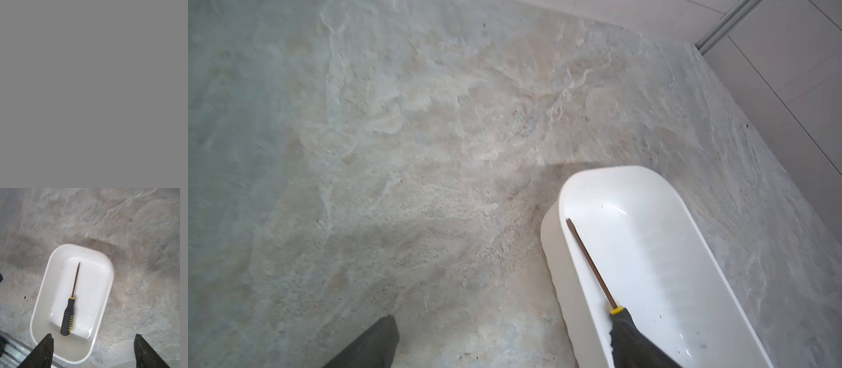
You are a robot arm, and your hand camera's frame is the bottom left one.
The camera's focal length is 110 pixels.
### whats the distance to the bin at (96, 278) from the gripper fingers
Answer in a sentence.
The gap from the gripper tips to the bin at (96, 278) is around 8.8 in.

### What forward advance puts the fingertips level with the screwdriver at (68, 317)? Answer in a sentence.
The approach depth from the fingertips to the screwdriver at (68, 317) is about 6.0 in.

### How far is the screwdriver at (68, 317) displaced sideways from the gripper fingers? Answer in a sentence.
The off-center distance of the screwdriver at (68, 317) from the gripper centerline is 3.2 in left.

